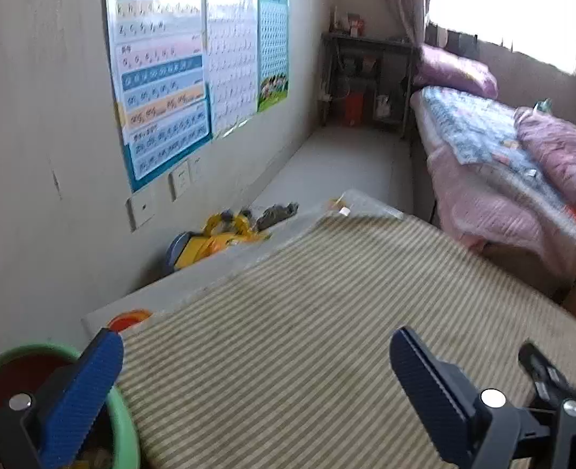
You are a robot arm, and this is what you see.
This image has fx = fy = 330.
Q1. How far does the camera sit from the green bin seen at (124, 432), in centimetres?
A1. 22.6

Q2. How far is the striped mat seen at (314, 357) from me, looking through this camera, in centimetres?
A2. 34.1

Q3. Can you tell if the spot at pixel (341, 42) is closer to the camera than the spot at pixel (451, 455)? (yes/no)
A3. no

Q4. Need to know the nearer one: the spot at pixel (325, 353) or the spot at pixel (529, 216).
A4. spot at pixel (325, 353)

